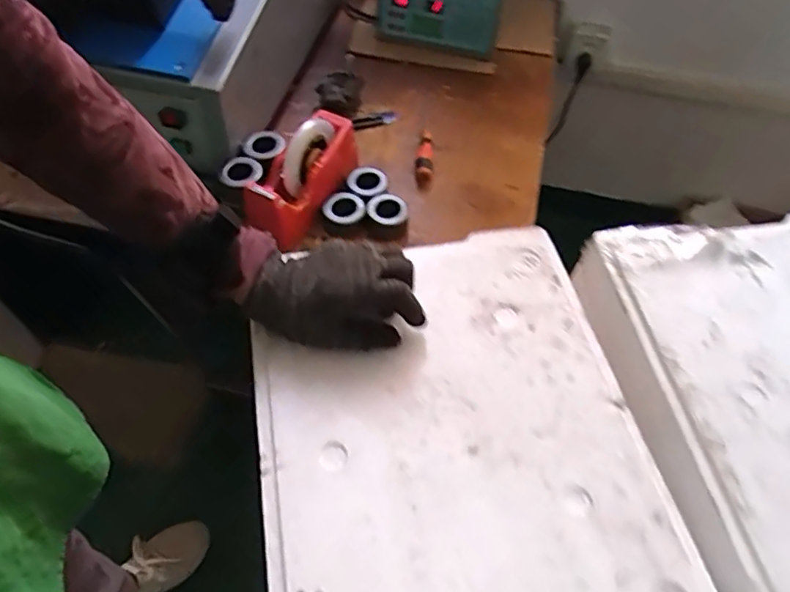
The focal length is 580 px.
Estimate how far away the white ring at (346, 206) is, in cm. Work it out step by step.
Endpoints: (321, 209), (365, 209)
Real size ≈ 6.3 cm
Size in pixels = 365 - 321 = 44 px
Distance from the camera = focal length × real size / size in pixels = 580 × 6.3 / 44 = 83.0 cm
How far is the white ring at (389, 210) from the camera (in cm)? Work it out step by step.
Endpoints: (366, 210), (408, 210)
Real size ≈ 6.0 cm
Size in pixels = 408 - 366 = 42 px
Distance from the camera = focal length × real size / size in pixels = 580 × 6.0 / 42 = 82.9 cm
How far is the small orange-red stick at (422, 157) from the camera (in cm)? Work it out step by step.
Endpoints: (424, 131), (424, 189)
Real size ≈ 9.3 cm
Size in pixels = 189 - 131 = 58 px
Distance from the camera = focal length × real size / size in pixels = 580 × 9.3 / 58 = 93.0 cm
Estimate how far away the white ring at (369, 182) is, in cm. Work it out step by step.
Endpoints: (346, 182), (388, 182)
Real size ≈ 6.2 cm
Size in pixels = 388 - 346 = 42 px
Distance from the camera = focal length × real size / size in pixels = 580 × 6.2 / 42 = 85.6 cm
